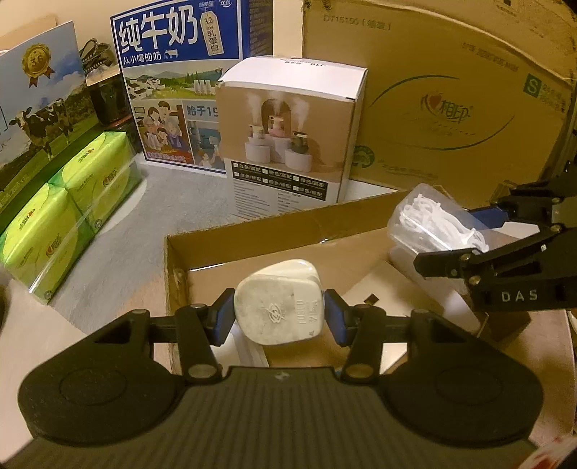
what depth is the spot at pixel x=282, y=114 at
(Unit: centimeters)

Approx. 22.3 centimeters

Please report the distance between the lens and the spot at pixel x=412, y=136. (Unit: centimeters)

Approx. 32.3 centimeters

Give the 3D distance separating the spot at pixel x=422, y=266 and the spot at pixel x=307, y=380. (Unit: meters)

Approx. 0.140 meters

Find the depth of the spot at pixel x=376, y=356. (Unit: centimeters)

Approx. 6.5 centimeters

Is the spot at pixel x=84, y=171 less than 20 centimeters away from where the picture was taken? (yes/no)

No

